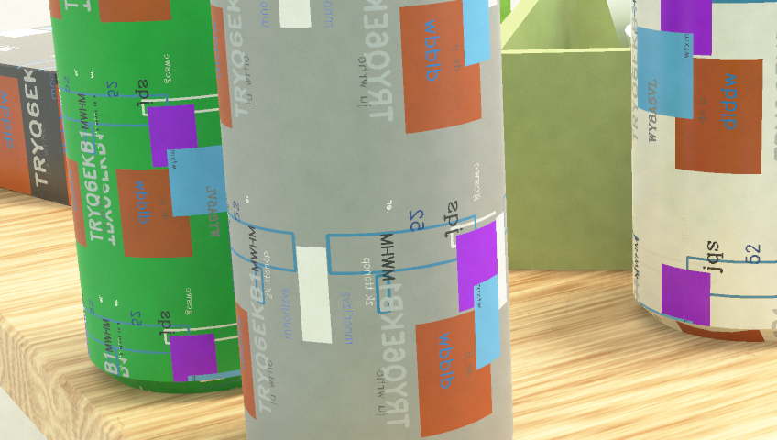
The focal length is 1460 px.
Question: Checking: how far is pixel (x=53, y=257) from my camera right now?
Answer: Approx. 21.7 inches.

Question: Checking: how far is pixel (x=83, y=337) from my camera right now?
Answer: Approx. 18.1 inches.

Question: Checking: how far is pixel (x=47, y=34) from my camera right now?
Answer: Approx. 28.7 inches.

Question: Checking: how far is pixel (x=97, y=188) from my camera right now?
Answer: Approx. 15.6 inches.

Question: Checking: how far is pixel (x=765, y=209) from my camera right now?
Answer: Approx. 16.1 inches.

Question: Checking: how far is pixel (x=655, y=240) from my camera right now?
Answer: Approx. 17.0 inches.

